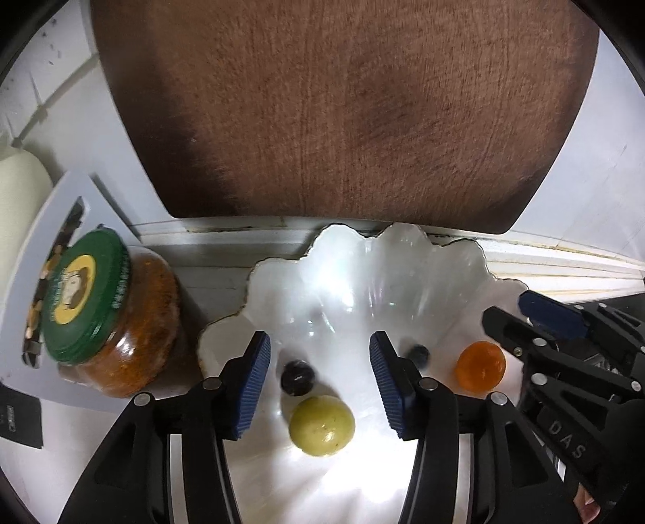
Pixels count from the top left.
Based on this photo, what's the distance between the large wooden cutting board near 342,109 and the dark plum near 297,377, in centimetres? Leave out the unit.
17.4
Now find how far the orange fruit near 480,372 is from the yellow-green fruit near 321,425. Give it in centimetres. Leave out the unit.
12.8
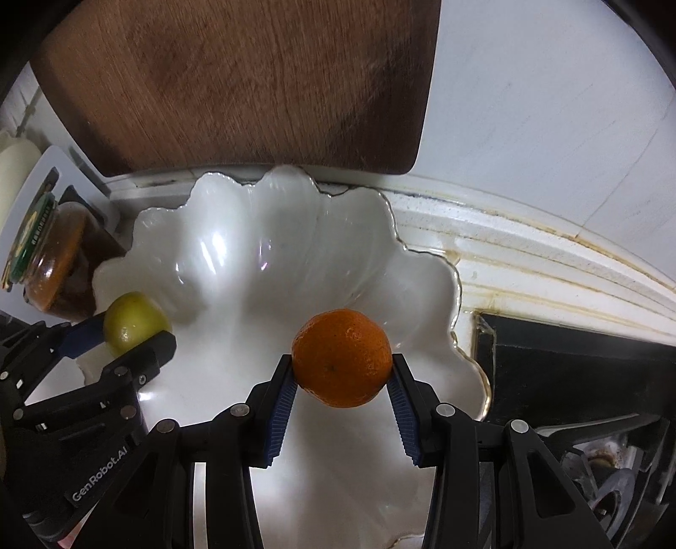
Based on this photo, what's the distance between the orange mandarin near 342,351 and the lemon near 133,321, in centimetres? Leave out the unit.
11.3
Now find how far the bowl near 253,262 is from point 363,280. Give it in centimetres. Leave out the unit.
8.6
